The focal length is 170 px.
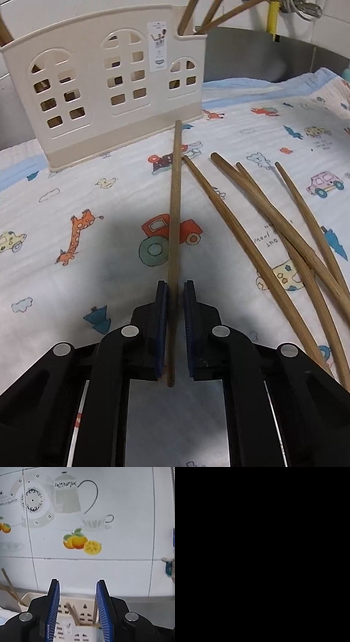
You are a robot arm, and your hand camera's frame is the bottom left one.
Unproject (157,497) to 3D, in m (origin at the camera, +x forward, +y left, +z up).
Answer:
(0.368, -0.167, 0.131)

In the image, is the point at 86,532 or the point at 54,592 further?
the point at 86,532

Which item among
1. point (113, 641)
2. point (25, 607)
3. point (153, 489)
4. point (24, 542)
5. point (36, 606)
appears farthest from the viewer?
point (24, 542)

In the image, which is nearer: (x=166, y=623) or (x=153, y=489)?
(x=153, y=489)

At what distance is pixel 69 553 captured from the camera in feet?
1.503

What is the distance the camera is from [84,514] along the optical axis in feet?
1.361

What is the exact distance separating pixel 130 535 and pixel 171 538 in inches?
4.20

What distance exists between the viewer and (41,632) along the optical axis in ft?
0.242

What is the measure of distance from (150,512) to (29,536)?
1.072ft

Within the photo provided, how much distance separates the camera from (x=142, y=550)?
41.9 cm

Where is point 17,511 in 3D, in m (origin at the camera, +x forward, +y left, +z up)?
(0.445, 0.197, 0.118)

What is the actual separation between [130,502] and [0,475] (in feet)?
1.213

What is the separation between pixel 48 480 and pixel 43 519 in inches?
4.06

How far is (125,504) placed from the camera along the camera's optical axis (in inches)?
15.28

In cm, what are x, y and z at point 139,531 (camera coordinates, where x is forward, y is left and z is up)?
(40.4, -12.6, 5.3)

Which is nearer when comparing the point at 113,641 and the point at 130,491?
the point at 113,641

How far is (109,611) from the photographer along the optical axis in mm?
90

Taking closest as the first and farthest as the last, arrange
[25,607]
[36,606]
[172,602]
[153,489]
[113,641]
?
[113,641] → [36,606] → [153,489] → [25,607] → [172,602]

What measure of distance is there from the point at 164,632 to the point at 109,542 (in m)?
0.360

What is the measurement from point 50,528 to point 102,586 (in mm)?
357

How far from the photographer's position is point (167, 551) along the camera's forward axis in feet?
1.333

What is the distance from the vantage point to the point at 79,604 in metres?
0.423

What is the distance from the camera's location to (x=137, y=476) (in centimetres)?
36.0
